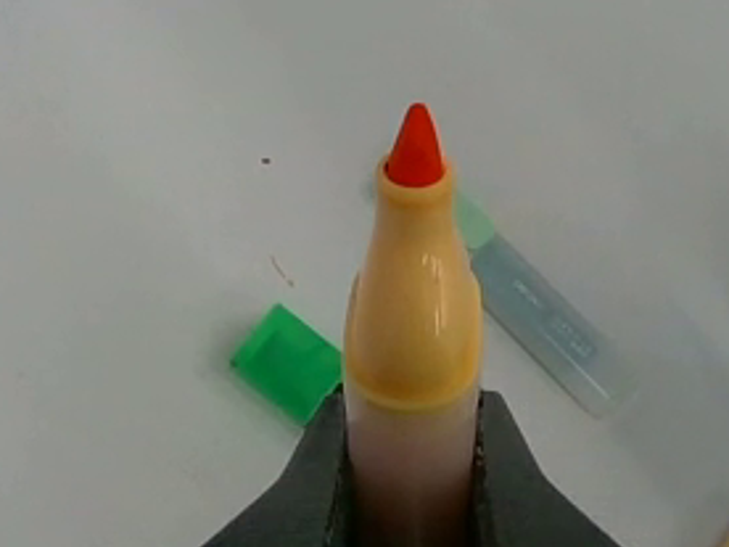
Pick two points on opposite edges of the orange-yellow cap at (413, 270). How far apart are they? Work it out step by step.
True size ≈ 3.0 cm
Opposite edges: (413, 107), (413, 410)
Apparent size = 410 − 107 = 303 px
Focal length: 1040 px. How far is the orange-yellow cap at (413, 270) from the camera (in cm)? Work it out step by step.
Depth = focal length × true size / apparent size = 1040 × 3.0 / 303 = 10.3 cm
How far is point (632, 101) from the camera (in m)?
0.444
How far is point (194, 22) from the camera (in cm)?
39.3
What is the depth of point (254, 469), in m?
0.318
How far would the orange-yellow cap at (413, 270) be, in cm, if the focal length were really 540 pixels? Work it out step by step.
Depth = focal length × true size / apparent size = 540 × 3.0 / 303 = 5.3 cm
